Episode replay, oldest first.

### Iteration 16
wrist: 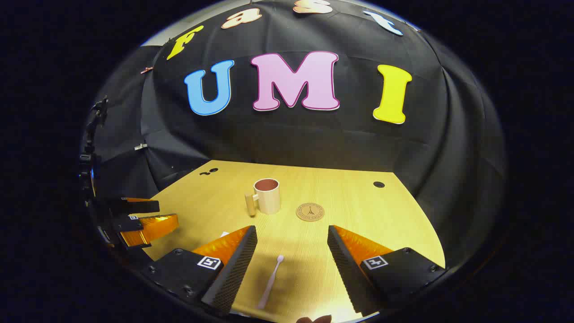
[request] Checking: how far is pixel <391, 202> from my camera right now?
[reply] 40.2 cm.
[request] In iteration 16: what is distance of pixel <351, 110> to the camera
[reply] 51.9 cm.

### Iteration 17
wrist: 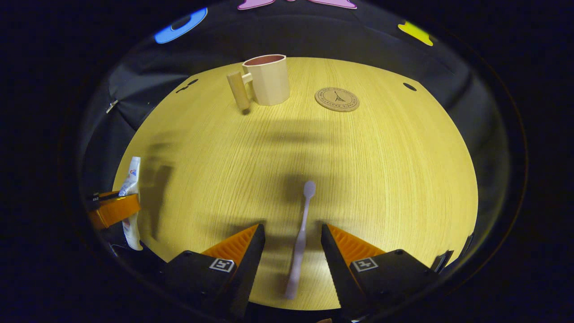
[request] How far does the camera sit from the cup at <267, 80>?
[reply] 20.8 cm.

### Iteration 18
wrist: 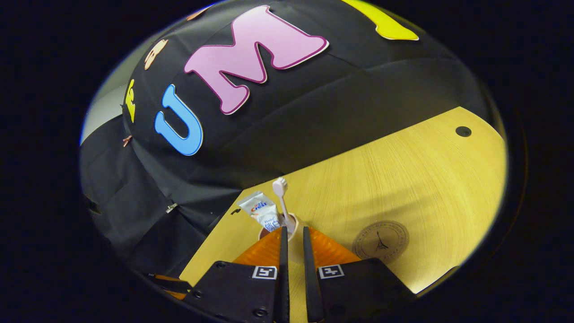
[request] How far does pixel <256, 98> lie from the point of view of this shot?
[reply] 35.1 cm.
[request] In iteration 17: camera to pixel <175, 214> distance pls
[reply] 17.3 cm.

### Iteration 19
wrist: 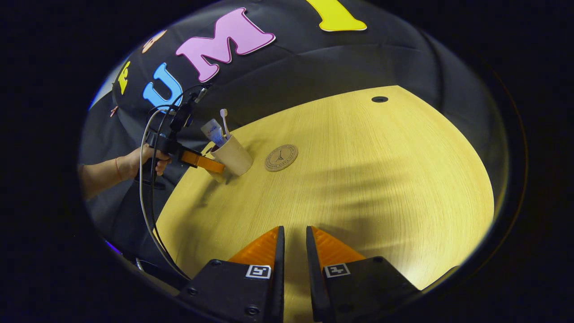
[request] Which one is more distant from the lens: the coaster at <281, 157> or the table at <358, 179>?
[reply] The coaster.
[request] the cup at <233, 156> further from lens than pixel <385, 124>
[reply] Yes.

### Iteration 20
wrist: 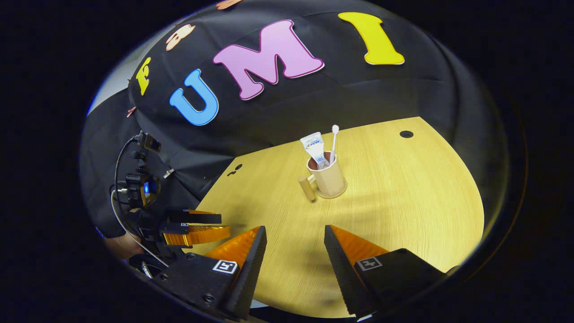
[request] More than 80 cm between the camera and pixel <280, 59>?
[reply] No.
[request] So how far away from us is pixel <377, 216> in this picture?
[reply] 25.3 cm.
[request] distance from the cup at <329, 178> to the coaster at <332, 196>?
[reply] 6.5 cm.
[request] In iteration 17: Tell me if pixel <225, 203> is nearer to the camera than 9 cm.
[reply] No.
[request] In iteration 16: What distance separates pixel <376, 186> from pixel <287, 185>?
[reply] 37.3 cm.
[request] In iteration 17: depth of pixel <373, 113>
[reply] 23.7 cm.
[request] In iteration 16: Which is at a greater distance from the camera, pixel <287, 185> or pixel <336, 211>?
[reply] Pixel <287, 185>.
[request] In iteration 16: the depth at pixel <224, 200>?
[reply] 48.2 cm.
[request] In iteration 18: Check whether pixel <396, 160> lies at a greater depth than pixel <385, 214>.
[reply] Yes.
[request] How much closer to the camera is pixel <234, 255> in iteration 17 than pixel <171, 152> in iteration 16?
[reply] 72.2 cm.
